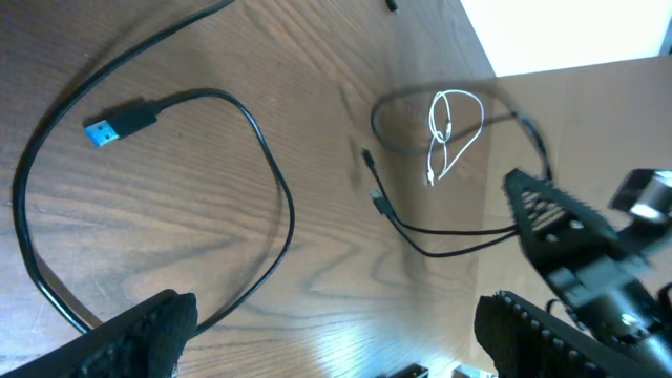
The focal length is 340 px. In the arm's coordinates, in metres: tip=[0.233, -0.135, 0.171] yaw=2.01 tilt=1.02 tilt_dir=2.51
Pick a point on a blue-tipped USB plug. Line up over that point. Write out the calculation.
Blue-tipped USB plug: at (129, 120)
Spot straight below the gripper: (85, 237)
Gap right in the image ≈ 0.023 m
Gap up in the image ≈ 0.072 m
Image right, in the arm's axes = (cos(yaw), sin(yaw)) = (cos(2.01), sin(2.01)) = (-0.425, 0.905)
Image up, in the arm's axes = (-sin(yaw), cos(yaw)) = (-0.905, -0.425)
Move = gap right × image right + gap up × image up = 0.023 × (-0.425, 0.905) + 0.072 × (-0.905, -0.425) = (-0.075, -0.010) m
New position = tip + move = (0.233, -0.135) + (-0.075, -0.010) = (0.158, -0.145) m
Distance to move = √((-0.075)² + (-0.010)²) = 0.076 m
Lined up before moving (within 0.02 m)? 0.076 ≥ 0.02, so no
